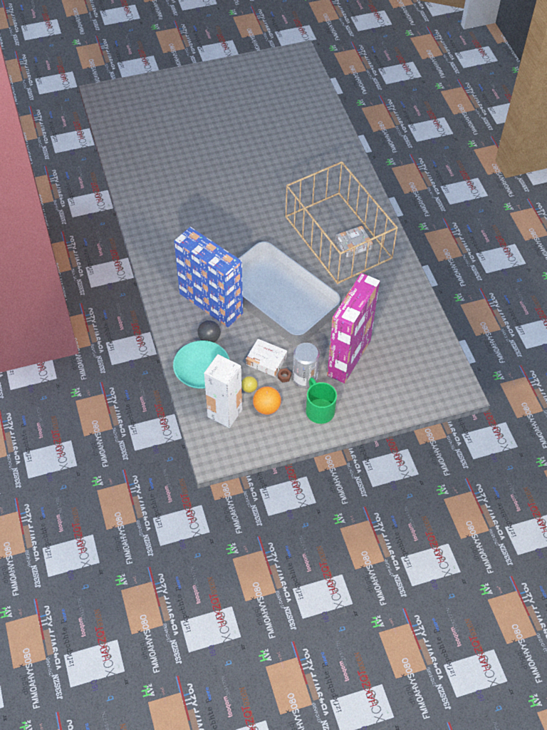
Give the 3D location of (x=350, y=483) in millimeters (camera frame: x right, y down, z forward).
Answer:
(265, 406, 3621)

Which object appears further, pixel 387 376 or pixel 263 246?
pixel 263 246

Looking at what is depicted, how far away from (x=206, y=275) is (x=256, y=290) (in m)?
0.230

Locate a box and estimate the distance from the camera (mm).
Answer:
[223,391], 2582 mm

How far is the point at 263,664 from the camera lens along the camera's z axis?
327.5 cm

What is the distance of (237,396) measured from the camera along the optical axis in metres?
2.662

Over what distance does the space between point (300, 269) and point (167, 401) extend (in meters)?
1.027

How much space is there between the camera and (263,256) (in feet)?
9.941

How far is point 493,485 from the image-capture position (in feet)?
11.890

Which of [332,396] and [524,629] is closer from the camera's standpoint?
[332,396]

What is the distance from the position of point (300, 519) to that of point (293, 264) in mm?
984

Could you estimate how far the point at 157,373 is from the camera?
3.860 metres

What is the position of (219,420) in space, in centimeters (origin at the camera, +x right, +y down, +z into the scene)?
(-13.8, 14.2, 271.7)

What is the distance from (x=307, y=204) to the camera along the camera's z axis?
3.145 meters

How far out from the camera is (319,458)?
367.5 cm

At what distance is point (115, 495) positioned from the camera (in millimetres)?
3587

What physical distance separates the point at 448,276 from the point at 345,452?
2.918ft

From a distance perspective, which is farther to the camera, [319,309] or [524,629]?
[524,629]
